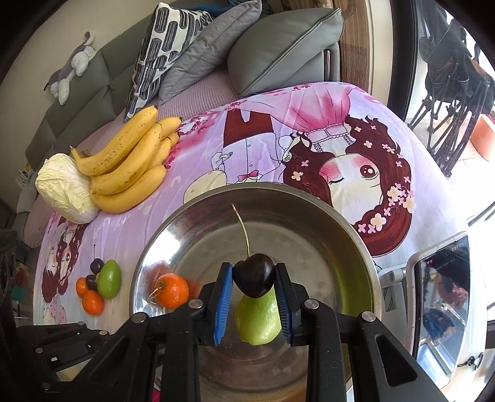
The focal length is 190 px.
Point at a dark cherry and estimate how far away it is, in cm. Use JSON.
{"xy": [253, 275], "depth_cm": 11.1}
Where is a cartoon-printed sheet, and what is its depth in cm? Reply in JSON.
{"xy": [325, 140], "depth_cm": 22.5}
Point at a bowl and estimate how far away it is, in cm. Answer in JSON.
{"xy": [291, 226], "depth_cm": 18.4}
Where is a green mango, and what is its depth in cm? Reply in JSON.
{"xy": [109, 281], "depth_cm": 19.5}
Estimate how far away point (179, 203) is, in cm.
23.7
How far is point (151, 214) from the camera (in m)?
0.247
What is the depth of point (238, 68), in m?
0.344
